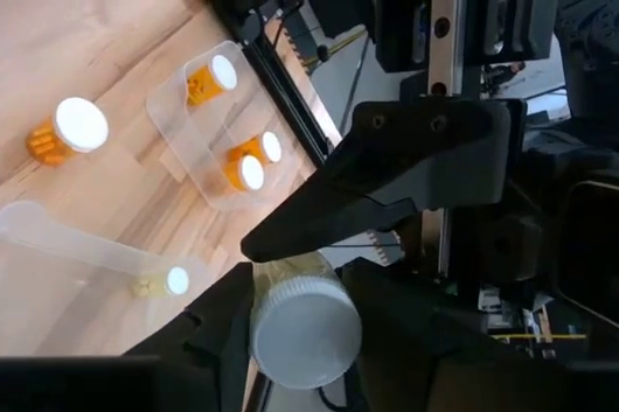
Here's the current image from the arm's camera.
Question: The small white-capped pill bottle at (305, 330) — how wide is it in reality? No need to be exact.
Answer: 1 inch

